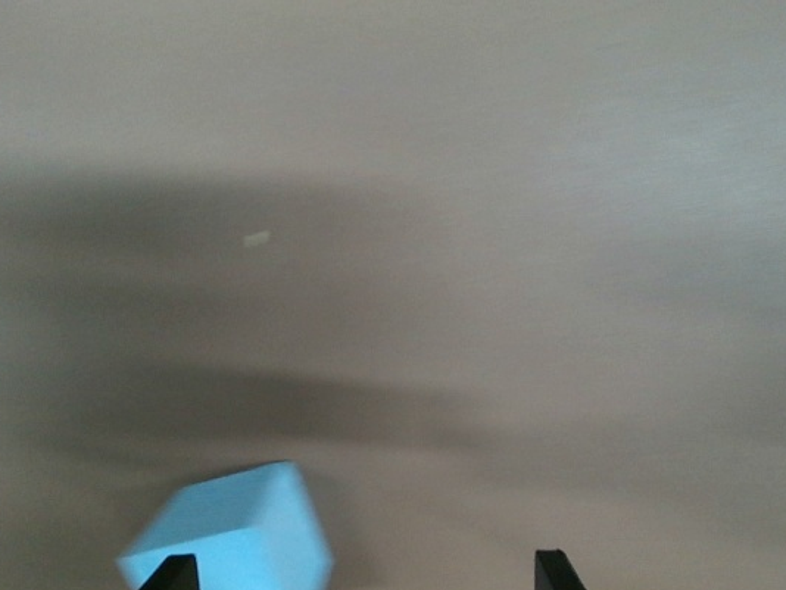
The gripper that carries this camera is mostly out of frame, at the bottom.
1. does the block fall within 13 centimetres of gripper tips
yes
